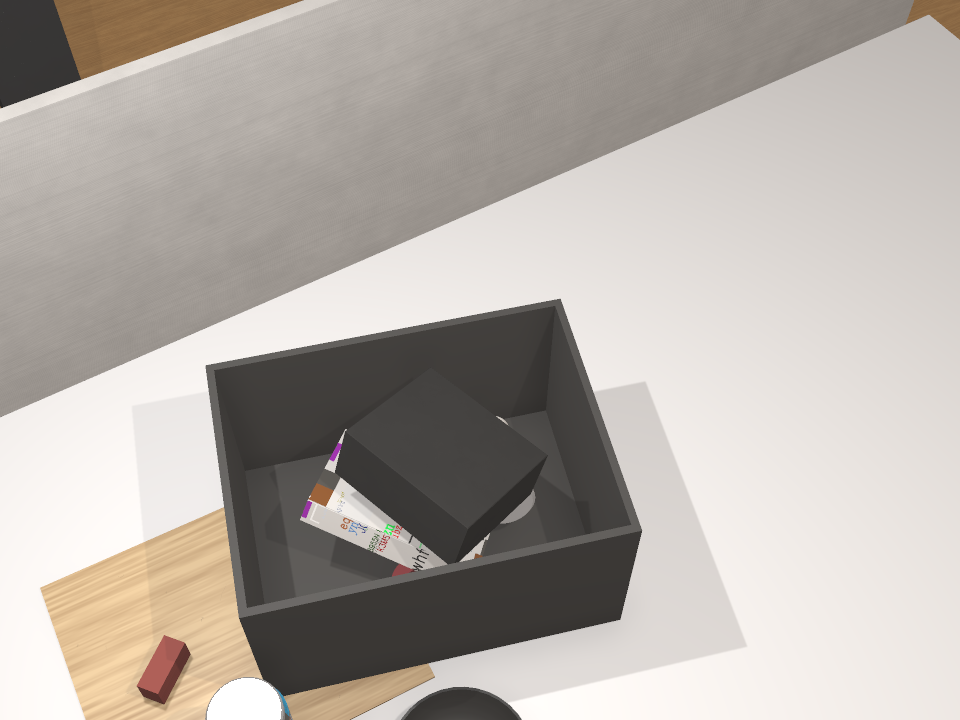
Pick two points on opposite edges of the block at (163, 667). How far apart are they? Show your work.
Physical size ≈ 6.6 cm
Edges: (148, 698), (178, 641)
Apparent size = sqrt((178 - 148)^2 + (698 - 641)^2) = 64 px
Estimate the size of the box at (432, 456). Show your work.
Physical size ≈ 18.0 cm
Edges: (374, 409), (505, 516)
Apparent size = sqrt((505 - 374)^2 + (516 - 409)^2) = 169 px
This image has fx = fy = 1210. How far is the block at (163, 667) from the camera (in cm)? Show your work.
Distance = focal length * physical size / apparent size = 1210 * 6.6 / 64 = 124.8 cm
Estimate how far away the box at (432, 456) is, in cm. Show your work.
Distance = focal length * physical size / apparent size = 1210 * 18.0 / 169 = 128.9 cm
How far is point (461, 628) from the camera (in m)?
1.294
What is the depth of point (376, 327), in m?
1.624
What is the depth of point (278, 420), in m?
1.419
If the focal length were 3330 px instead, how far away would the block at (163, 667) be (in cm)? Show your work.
Distance = focal length * physical size / apparent size = 3330 * 6.6 / 64 = 343.4 cm
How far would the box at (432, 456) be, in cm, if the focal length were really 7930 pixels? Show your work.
Distance = focal length * physical size / apparent size = 7930 * 18.0 / 169 = 844.6 cm
